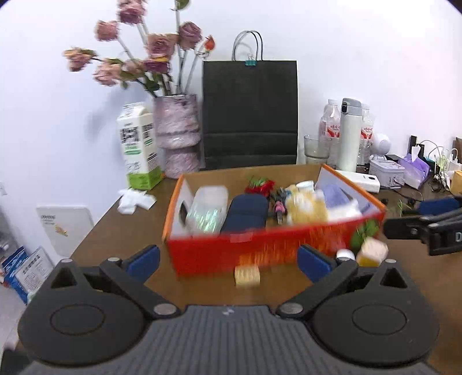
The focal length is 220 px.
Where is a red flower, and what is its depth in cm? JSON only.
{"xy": [260, 185], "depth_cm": 42.4}
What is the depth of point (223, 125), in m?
0.544
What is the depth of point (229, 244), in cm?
25.2
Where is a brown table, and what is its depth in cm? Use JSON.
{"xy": [115, 225], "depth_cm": 40.0}
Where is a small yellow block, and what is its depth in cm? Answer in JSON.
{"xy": [247, 275], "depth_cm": 26.3}
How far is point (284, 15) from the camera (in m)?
0.482
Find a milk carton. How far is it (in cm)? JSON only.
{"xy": [139, 144], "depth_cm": 49.5}
